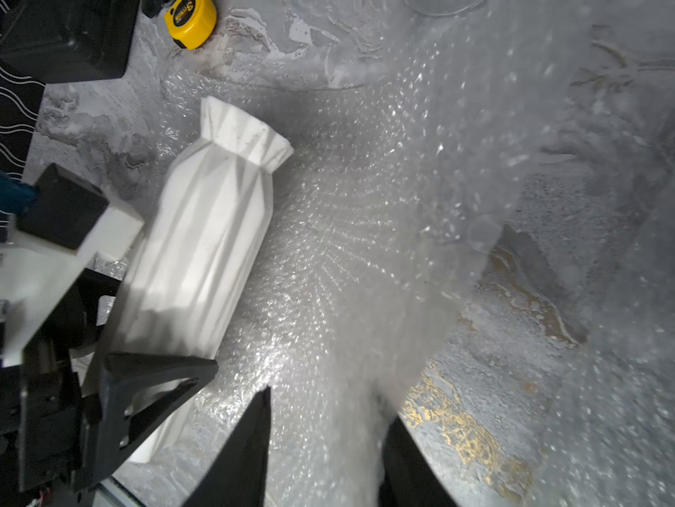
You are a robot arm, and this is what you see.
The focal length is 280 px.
If we cropped this photo down to only its right half, would the round yellow tape measure still be in it?
Answer:
no
After a left-right mirror of this image, would the round yellow tape measure sit in the left or right half?
Answer:
right
